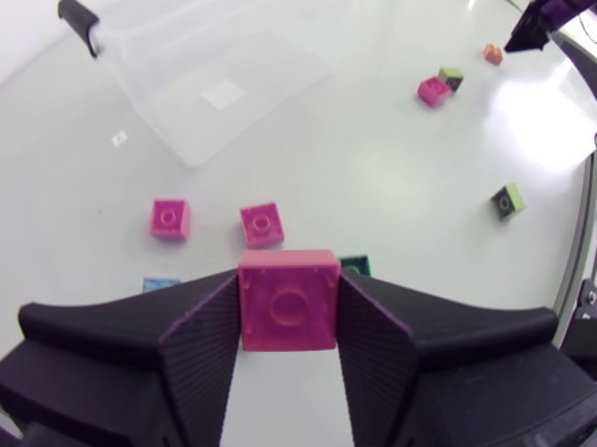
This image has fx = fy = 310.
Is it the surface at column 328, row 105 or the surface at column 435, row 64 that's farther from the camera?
surface at column 435, row 64

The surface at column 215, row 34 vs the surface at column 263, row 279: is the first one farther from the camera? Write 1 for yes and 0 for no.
1

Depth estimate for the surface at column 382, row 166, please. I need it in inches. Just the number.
12.1

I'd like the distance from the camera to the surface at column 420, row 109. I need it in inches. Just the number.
13.6

